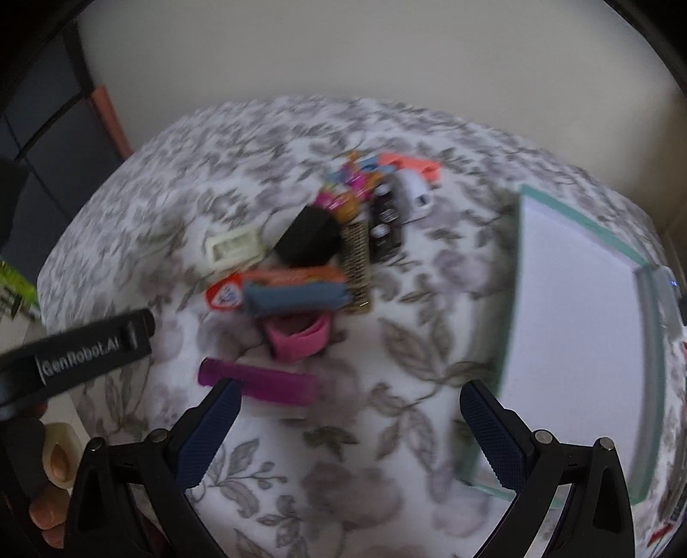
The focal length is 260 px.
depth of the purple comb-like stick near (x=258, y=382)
~142 mm
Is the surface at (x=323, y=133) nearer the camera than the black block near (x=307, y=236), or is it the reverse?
the black block near (x=307, y=236)
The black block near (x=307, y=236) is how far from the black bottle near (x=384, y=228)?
~60 mm
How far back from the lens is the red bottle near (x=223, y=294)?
~194 mm
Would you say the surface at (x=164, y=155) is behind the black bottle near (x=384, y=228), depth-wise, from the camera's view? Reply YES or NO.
YES
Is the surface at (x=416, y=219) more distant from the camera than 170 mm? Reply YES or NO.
YES
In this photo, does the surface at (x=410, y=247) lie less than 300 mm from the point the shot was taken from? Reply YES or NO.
YES
